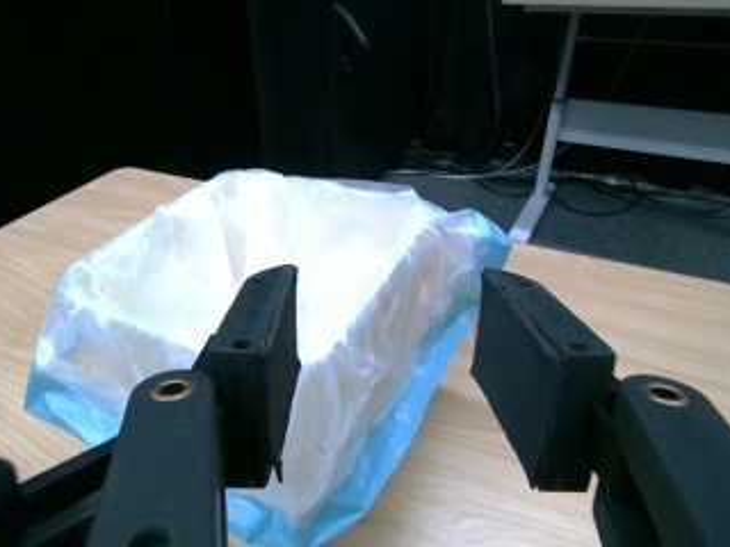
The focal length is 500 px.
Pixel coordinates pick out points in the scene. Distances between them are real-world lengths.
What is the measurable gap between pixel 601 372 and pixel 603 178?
2176 mm

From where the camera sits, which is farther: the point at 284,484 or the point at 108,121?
the point at 108,121

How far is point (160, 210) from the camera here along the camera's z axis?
1.009ft

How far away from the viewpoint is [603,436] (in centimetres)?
7.1

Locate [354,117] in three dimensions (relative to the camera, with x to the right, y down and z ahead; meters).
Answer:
(-0.037, -0.542, 1.720)

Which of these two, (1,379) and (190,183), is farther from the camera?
(190,183)

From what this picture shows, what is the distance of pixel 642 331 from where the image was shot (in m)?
0.41

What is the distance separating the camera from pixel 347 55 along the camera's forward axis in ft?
5.12

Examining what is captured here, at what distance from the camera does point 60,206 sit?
0.64 metres

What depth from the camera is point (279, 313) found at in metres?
0.08

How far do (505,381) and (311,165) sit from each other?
1.63 metres

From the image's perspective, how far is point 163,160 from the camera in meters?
1.48

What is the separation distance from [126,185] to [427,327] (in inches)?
21.78

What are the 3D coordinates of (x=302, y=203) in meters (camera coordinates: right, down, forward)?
(-0.042, -0.047, 0.333)

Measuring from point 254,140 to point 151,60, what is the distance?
0.38 meters

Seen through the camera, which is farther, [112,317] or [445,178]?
[445,178]

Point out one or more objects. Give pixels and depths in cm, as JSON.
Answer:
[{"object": "bin", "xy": [320, 283], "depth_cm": 34.5}]

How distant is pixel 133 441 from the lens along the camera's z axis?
5.7cm
